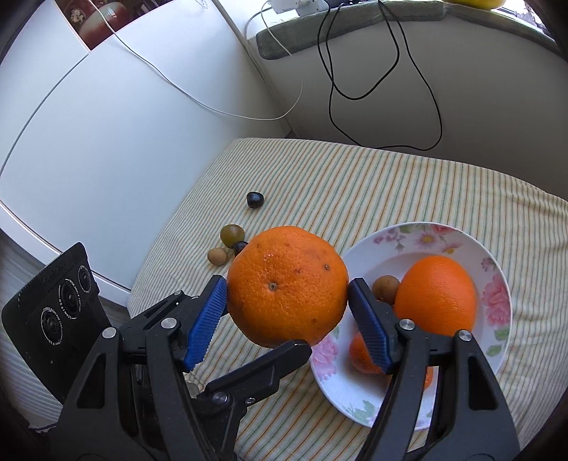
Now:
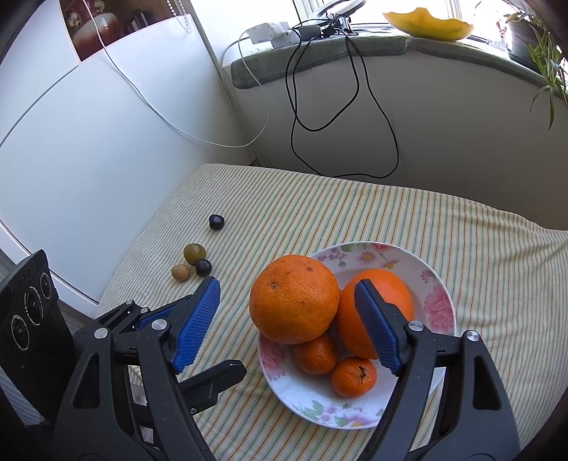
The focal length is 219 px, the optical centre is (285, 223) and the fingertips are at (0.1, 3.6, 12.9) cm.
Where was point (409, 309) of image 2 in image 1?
[471, 300]
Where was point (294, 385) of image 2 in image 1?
[345, 384]
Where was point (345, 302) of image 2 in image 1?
[404, 292]
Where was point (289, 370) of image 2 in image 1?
[341, 368]
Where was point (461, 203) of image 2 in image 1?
[513, 183]
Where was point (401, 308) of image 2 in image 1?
[461, 299]
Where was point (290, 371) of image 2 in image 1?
[342, 369]
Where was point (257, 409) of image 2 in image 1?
[301, 406]
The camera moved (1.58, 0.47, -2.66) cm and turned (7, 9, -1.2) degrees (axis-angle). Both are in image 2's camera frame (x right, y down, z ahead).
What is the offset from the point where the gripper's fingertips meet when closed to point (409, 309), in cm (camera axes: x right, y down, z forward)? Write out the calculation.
In image 1: (471, 300)
Lens distortion: too large to triangulate
Estimated depth ≈ 13.2 cm
Right of the camera ≈ 9.0 cm
Down from the camera ≈ 6.3 cm
From the fingertips = (right, down, depth) - fingertips = (9.0, 6.3, 13.2) - (0.1, 3.6, 12.9) = (8.9, 2.7, 0.3) cm
If I closed now, would that point be between the fingertips? no
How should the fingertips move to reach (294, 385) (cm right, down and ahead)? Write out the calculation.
In image 1: (345, 384)
Lens distortion: too large to triangulate
Estimated depth ≈ 14.6 cm
Right of the camera ≈ 0.8 cm
Down from the camera ≈ 13.5 cm
From the fingertips = (right, down, depth) - fingertips = (0.8, 13.5, 14.6) - (0.1, 3.6, 12.9) = (0.7, 9.9, 1.7) cm
If I closed now, would that point be between the fingertips? no
